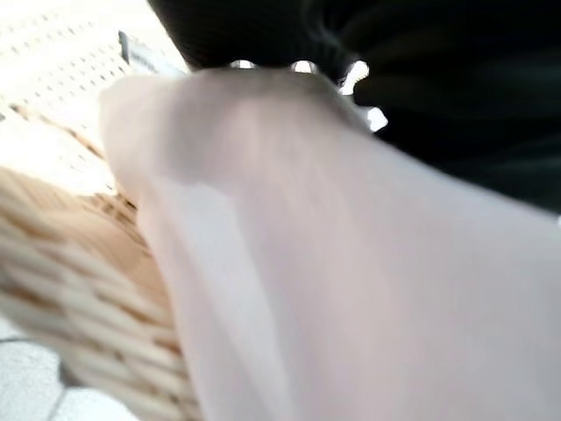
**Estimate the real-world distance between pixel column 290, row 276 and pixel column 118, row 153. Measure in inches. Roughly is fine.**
3 inches

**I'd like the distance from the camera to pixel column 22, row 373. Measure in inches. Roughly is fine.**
4 inches

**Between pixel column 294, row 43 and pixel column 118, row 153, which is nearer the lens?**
Pixel column 294, row 43

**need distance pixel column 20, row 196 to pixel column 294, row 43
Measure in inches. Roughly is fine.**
4 inches

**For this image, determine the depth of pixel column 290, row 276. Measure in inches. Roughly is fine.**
3 inches

